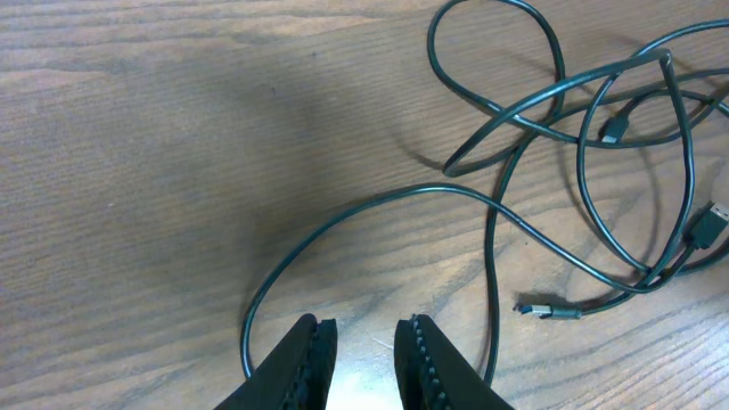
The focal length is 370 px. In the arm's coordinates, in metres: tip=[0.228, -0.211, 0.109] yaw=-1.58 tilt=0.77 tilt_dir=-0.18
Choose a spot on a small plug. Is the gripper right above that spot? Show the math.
Small plug: at (712, 220)
Where the gripper would land: (330, 327)
Offset right in the image ≈ 0.262 m
Offset up in the image ≈ 0.070 m
Image right, in the arm's axes = (cos(yaw), sin(yaw)) = (cos(-1.58), sin(-1.58)) = (-0.009, -1.000)
Image up, in the arm's axes = (-sin(yaw), cos(yaw)) = (1.000, -0.009)
Move = offset right × image right + offset up × image up = 0.262 × (-0.009, -1.000) + 0.070 × (1.000, -0.009) = (0.068, -0.263) m
New position = tip + move = (0.228, -0.211) + (0.068, -0.263) = (0.296, -0.474) m
Length of the move = √(0.068² + (-0.263)²) = 0.272 m
Lined up (within 0.02 m)? 0.272 ≥ 0.02, so no
